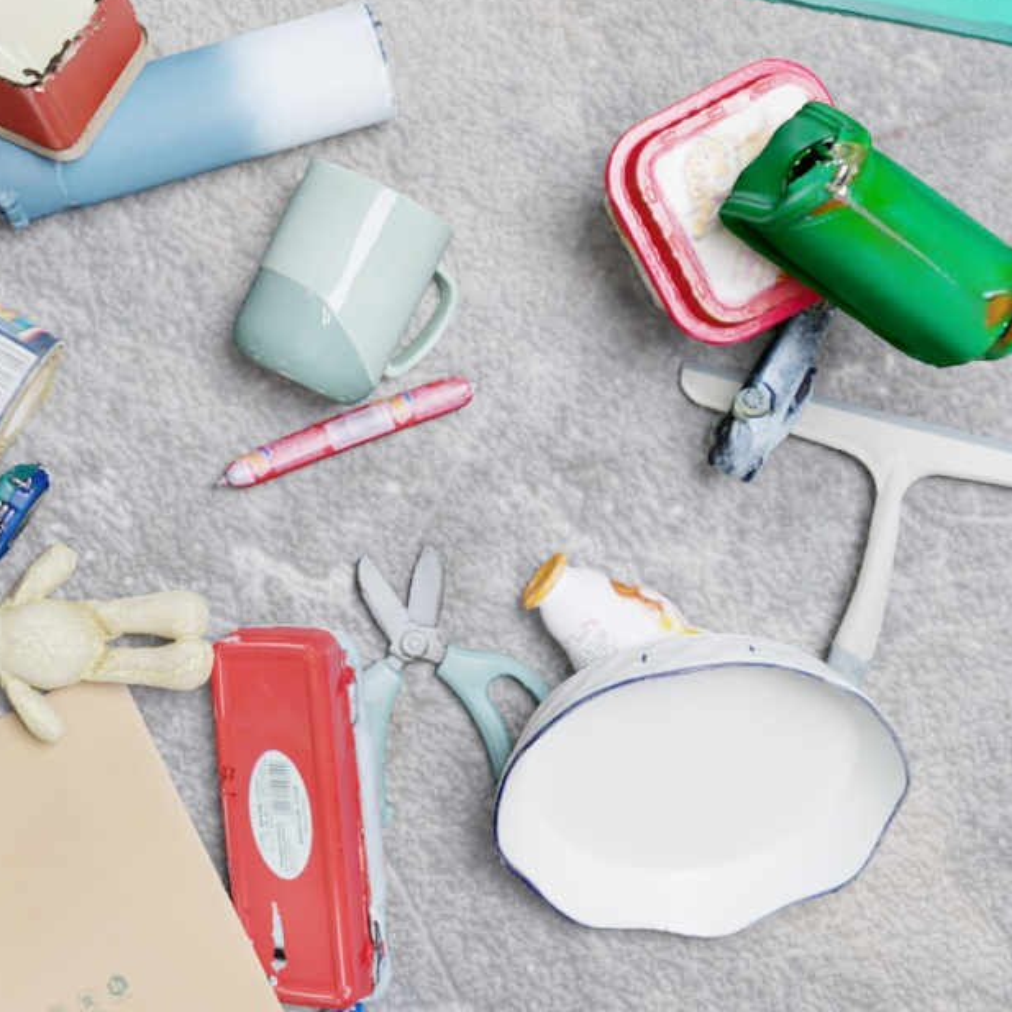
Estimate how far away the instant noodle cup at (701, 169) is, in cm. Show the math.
Edge pixels: (733, 71), (733, 344)
Real size ≈ 13.8 cm
Size in pixels = 344 - 71 = 273 px
Focal length ≈ 1510 px
Depth = focal length * real size / size in pixels = 1510 * 13.8 / 273 = 76.3 cm
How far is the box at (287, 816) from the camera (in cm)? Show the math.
Edge pixels: (280, 625), (319, 1008)
Real size ≈ 20.4 cm
Size in pixels = sqrt((319 - 280)^2 + (1008 - 625)^2) = 385 px
Depth = focal length * real size / size in pixels = 1510 * 20.4 / 385 = 80.0 cm
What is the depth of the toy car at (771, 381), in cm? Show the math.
Edge pixels: (831, 306), (725, 475)
Real size ≈ 10.4 cm
Size in pixels = sqrt((831 - 725)^2 + (475 - 306)^2) = 199 px
Depth = focal length * real size / size in pixels = 1510 * 10.4 / 199 = 78.9 cm
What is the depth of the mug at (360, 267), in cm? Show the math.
Edge pixels: (402, 194), (305, 387)
Real size ≈ 11.3 cm
Size in pixels = sqrt((402 - 305)^2 + (387 - 194)^2) = 216 px
Depth = focal length * real size / size in pixels = 1510 * 11.3 / 216 = 79.0 cm
